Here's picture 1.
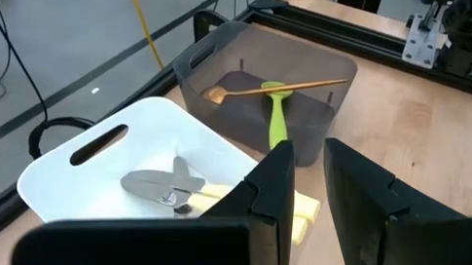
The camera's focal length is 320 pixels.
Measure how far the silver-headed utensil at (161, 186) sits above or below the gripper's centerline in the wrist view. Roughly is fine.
down 13 centimetres
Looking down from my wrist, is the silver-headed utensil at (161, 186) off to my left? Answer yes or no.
yes
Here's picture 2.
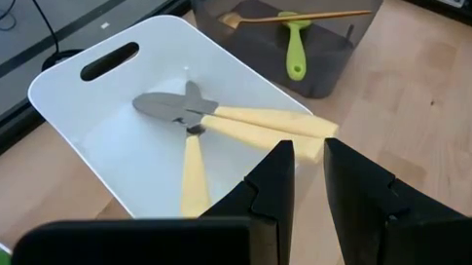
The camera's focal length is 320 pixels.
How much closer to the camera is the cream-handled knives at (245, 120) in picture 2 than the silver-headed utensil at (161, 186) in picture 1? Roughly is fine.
6 centimetres
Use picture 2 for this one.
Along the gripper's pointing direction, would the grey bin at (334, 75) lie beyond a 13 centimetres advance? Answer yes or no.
yes
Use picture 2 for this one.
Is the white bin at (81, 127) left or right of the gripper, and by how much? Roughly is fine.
left 19 centimetres
